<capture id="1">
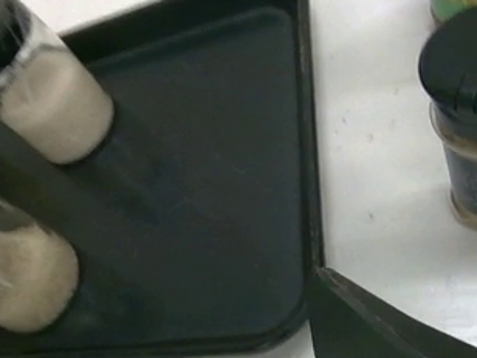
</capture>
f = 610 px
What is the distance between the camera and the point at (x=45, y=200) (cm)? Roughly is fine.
Depth: 39 centimetres.

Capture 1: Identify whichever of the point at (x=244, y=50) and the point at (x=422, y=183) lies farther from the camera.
It would be the point at (x=244, y=50).

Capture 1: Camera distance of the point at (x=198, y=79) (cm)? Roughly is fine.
Close to 39 centimetres.

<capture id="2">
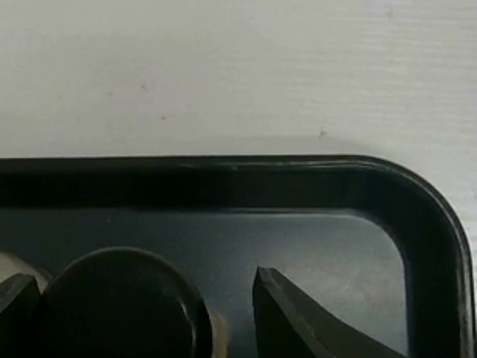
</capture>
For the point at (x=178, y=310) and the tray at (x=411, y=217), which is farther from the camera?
It would be the tray at (x=411, y=217).

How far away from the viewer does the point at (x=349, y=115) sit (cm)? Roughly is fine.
25 centimetres or so.

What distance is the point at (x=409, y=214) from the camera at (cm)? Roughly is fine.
Looks like 23 centimetres.

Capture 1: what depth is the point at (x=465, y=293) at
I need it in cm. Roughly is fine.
Approximately 27 centimetres.

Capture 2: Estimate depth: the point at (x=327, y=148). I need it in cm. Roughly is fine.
25 centimetres, roughly.

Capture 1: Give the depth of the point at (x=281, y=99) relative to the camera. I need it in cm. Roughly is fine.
About 36 centimetres.

